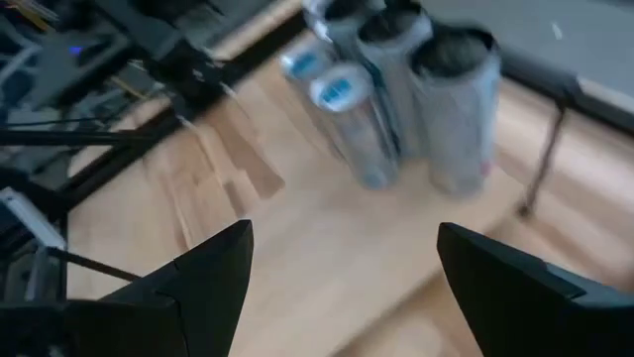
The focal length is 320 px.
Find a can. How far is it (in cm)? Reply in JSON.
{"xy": [342, 89], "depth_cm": 26.3}
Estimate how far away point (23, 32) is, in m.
2.189
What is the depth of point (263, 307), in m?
0.336
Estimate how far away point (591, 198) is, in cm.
31.3
